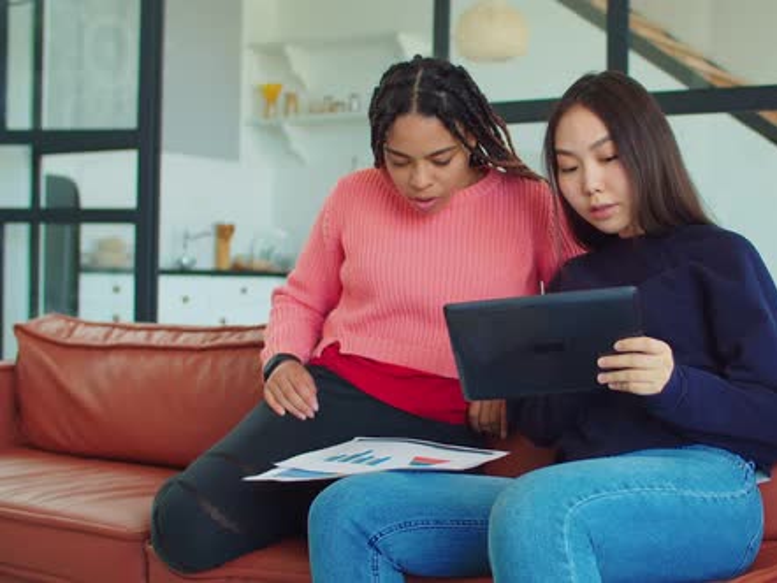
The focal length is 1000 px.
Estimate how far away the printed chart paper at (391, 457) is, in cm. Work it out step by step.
Endpoints: (243, 477), (499, 459)
Real size ≈ 38.0 cm
Size in pixels = √((499 − 243)² + (477 − 459)²) = 257 px
Depth = focal length × real size ÷ size in pixels = 1000 × 38.0 ÷ 257 = 147.9 cm
